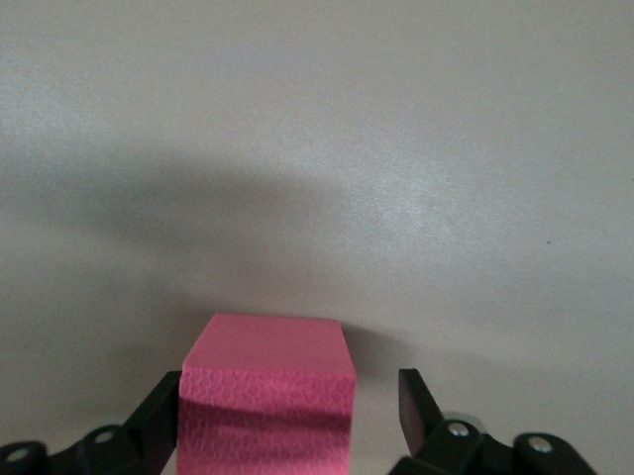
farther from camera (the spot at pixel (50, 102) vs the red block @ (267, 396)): the spot at pixel (50, 102)
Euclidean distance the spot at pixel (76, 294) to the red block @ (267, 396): 112 mm
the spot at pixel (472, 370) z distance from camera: 193 mm
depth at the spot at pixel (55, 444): 185 mm
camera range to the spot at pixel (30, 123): 170 mm
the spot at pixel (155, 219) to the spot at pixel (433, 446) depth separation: 79 mm
